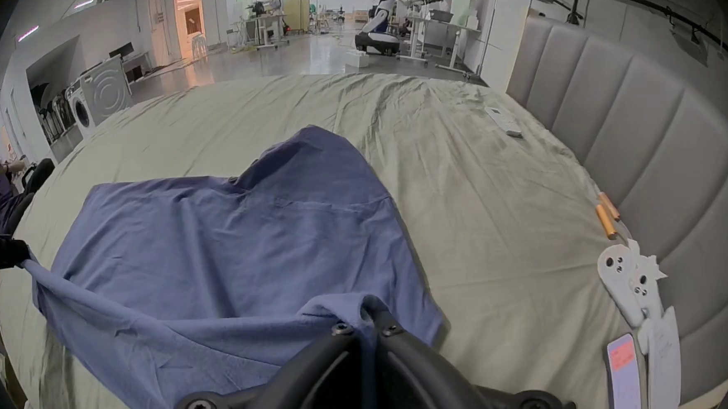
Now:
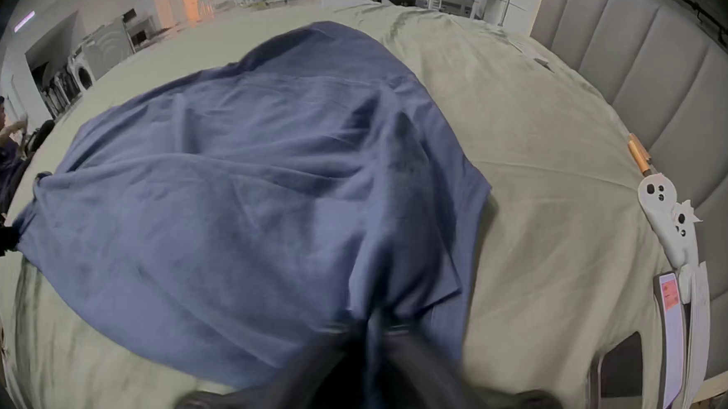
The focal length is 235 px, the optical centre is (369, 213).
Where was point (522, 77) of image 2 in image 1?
[492, 163]
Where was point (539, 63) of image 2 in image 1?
[511, 136]
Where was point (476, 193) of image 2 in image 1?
[432, 322]
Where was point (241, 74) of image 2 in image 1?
[241, 193]
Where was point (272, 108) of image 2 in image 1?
[274, 238]
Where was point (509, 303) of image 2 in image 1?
hidden
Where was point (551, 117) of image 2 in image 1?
[516, 211]
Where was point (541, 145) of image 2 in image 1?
[500, 252]
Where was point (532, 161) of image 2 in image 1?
[487, 274]
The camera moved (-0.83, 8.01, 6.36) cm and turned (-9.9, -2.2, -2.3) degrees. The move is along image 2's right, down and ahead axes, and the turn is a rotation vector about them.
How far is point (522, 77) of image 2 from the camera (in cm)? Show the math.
In image 1: (492, 163)
Lens distortion: too large to triangulate
Depth by eye: about 29.3 cm
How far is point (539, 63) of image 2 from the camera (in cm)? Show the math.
In image 1: (511, 136)
Lens distortion: too large to triangulate
Depth by eye: about 36.4 cm
